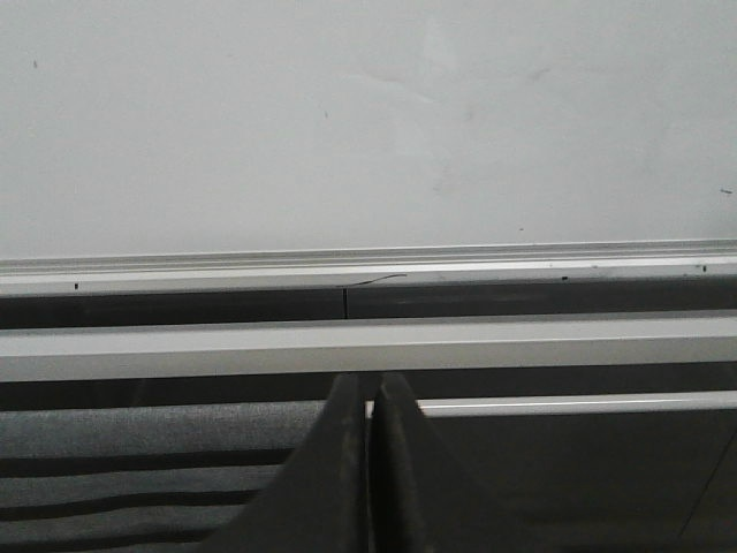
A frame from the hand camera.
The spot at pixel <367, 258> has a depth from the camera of 0.241 m.
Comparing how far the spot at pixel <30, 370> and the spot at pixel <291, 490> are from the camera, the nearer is the spot at pixel <291, 490>.
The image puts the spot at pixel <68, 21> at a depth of 0.202 m.
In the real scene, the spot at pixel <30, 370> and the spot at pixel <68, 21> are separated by 0.168 m, point to point.
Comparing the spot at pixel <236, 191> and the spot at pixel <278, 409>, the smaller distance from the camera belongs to the spot at pixel <236, 191>.
